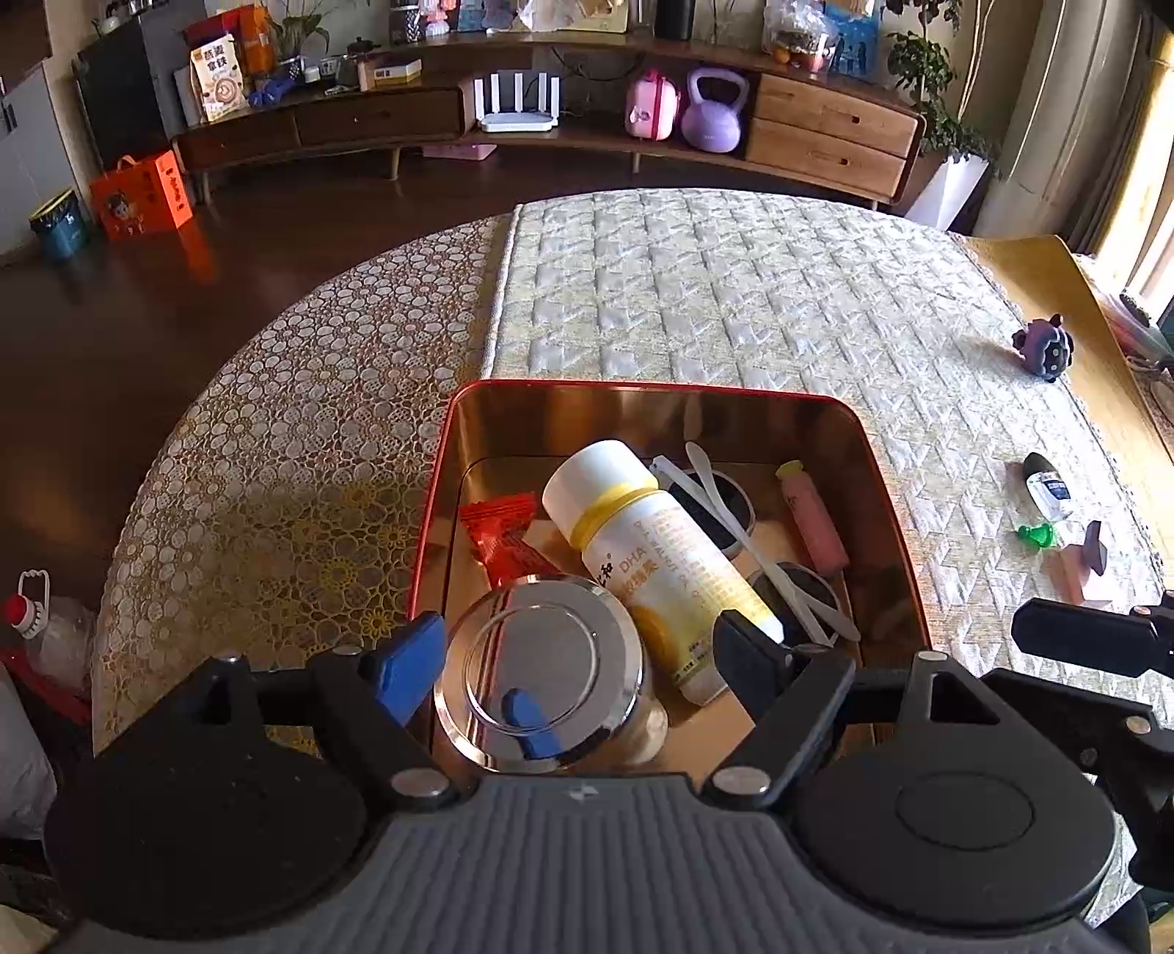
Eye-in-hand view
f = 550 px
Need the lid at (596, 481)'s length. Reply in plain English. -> The overall length of the lid at (596, 481) works out to 0.043 metres.
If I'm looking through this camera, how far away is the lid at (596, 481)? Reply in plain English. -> The camera sees the lid at (596, 481) at a depth of 0.213 metres.
